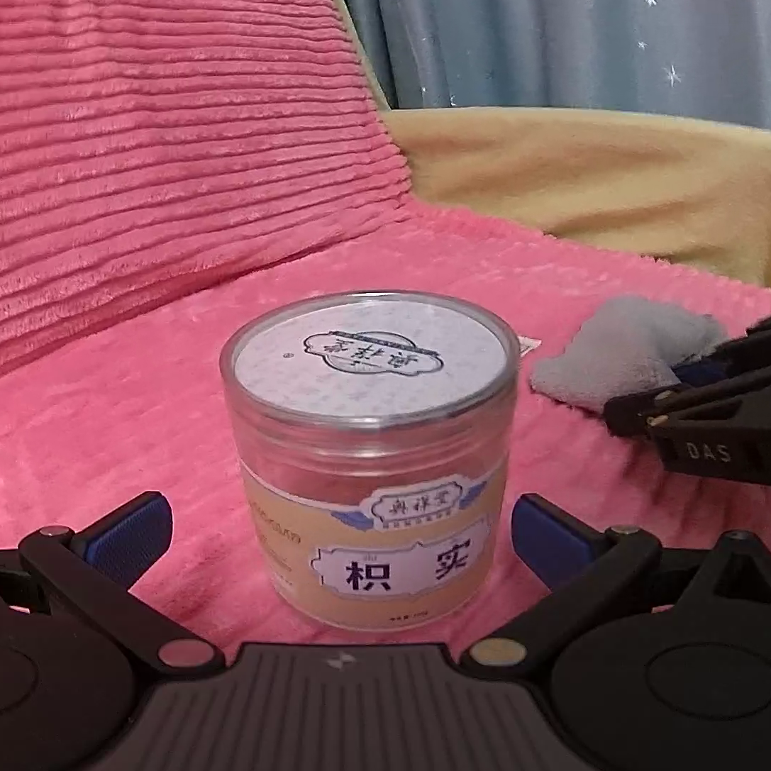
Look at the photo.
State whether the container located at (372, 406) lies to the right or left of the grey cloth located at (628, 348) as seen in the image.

Left

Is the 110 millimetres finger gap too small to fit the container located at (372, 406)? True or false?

False

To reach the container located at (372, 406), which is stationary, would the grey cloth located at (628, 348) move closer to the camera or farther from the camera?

Closer

